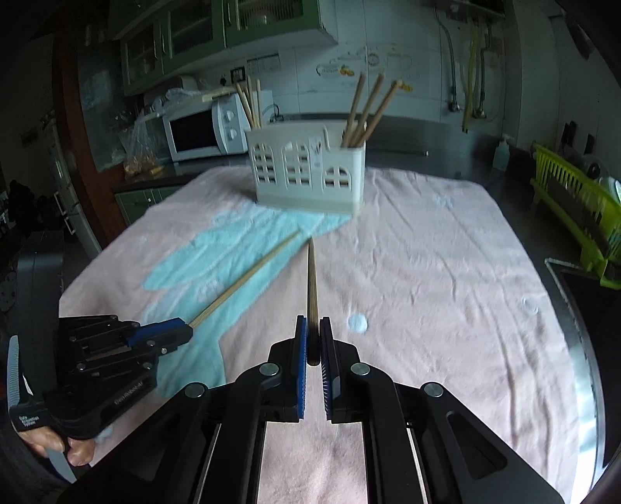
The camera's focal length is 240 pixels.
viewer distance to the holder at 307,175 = 13.9 in
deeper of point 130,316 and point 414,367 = point 130,316
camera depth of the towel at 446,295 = 9.1 in
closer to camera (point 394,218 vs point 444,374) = point 444,374
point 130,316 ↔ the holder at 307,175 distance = 12.8 in
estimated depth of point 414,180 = 19.2 in
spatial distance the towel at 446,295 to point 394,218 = 6.5 in
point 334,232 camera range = 13.3 in
